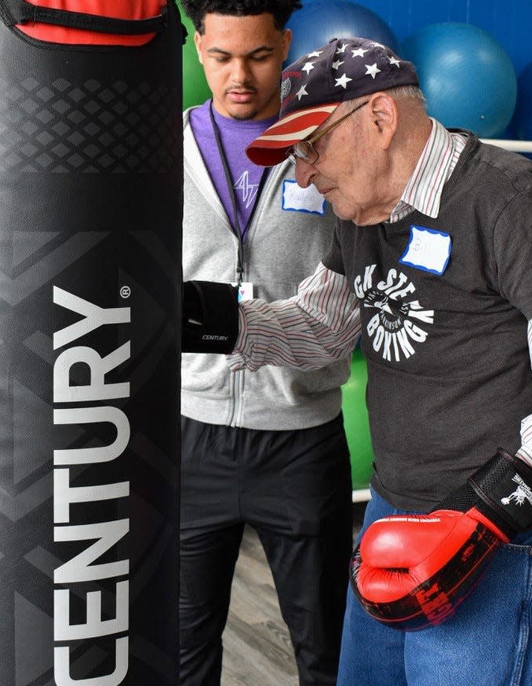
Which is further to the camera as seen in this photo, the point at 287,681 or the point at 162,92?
the point at 287,681

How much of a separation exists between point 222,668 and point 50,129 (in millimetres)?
2304

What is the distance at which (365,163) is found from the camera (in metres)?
1.43

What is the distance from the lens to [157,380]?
3.43 ft

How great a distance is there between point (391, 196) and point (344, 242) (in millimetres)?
186

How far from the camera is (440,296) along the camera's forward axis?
142 centimetres

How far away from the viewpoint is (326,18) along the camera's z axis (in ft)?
12.6

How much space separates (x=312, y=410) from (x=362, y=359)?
2148 mm

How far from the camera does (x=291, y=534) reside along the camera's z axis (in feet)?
6.51

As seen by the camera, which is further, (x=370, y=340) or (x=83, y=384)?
(x=370, y=340)

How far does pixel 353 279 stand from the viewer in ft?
5.26

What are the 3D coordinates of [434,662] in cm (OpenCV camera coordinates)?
(24, 45, 141)

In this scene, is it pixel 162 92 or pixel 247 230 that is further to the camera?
pixel 247 230

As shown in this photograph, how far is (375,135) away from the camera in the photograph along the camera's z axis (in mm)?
1417

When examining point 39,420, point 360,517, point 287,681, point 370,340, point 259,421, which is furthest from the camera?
point 360,517

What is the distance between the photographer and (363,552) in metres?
1.40

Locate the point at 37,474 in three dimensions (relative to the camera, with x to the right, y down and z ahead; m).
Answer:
(-0.23, 0.13, 0.98)

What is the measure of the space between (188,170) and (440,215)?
0.76 meters

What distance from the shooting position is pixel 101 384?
3.24 feet

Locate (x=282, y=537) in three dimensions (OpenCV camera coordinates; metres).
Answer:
(0.03, 0.39, 2.01)

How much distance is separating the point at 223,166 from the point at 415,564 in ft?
3.28

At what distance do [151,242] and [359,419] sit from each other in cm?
292

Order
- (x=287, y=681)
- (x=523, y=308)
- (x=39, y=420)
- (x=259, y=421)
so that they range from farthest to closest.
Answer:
(x=287, y=681) > (x=259, y=421) > (x=523, y=308) > (x=39, y=420)
